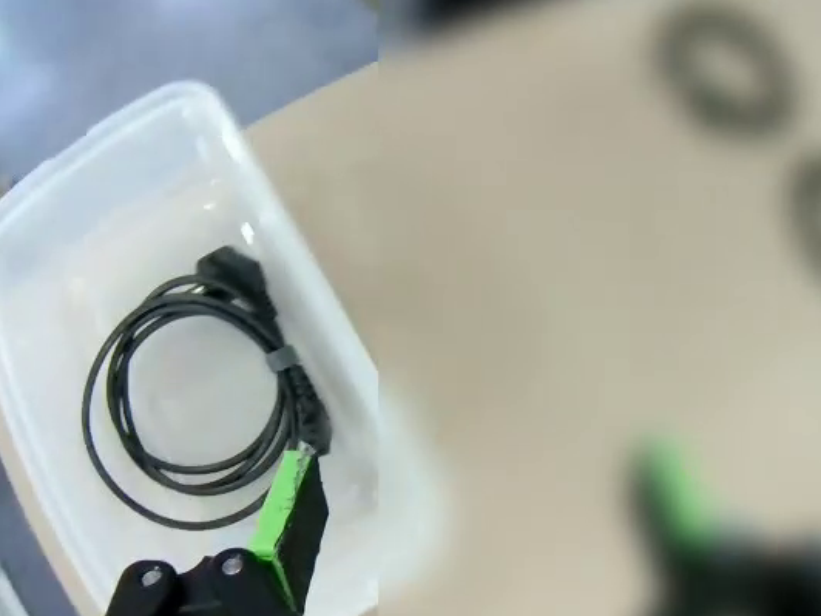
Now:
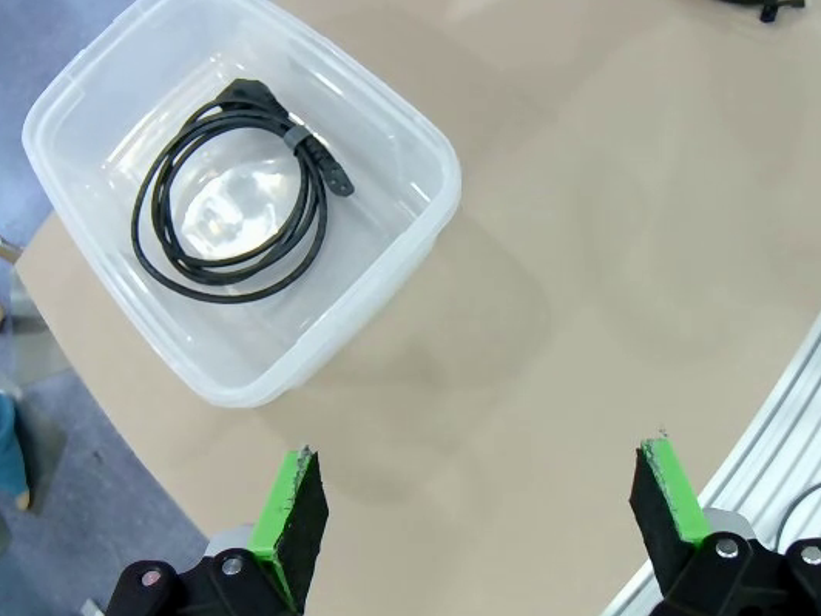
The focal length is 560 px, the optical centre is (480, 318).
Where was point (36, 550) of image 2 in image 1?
out of view
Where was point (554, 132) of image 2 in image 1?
[569, 403]
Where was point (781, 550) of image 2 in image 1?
out of view
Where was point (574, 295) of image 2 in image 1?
[533, 588]
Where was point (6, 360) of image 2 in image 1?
out of view
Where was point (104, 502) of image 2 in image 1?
hidden
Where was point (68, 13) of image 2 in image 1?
out of view
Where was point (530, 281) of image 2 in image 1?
[493, 567]
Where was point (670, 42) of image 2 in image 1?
[728, 306]
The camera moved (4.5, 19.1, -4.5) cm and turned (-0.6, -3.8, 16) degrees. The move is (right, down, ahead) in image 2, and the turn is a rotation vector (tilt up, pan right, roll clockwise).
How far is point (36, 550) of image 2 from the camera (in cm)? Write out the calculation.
Match in image 1: out of view, so can't triangulate
Depth by eye ≈ 115.5 cm
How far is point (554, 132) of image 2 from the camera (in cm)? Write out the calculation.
Match in image 1: (569, 403)
Lens distortion: too large to triangulate
Depth by eye ≈ 45.2 cm
